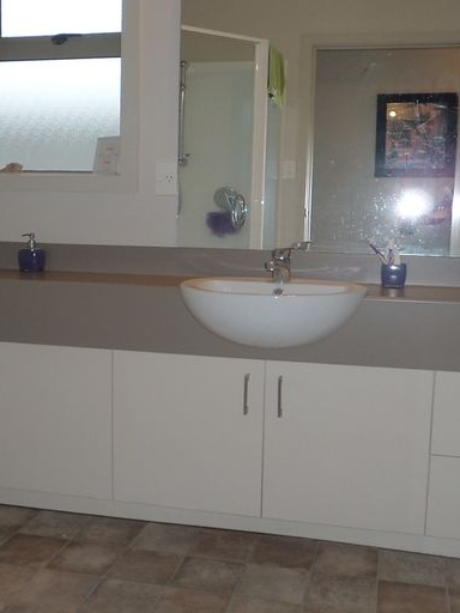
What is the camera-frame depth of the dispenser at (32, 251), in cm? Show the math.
Edge pixels: (31, 232), (31, 273)
Physical span across the line of sight ≈ 15.6 cm
Span in the image = 273 − 232 = 41 px
Focal length ≈ 660 px
Distance = focal length × physical span ÷ span in the image = 660 × 15.6 ÷ 41 = 251.1 cm
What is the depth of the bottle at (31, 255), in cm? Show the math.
Edge pixels: (31, 232), (31, 273)
Physical span across the line of sight ≈ 15.7 cm
Span in the image = 273 − 232 = 41 px
Distance = focal length × physical span ÷ span in the image = 660 × 15.7 ÷ 41 = 252.7 cm
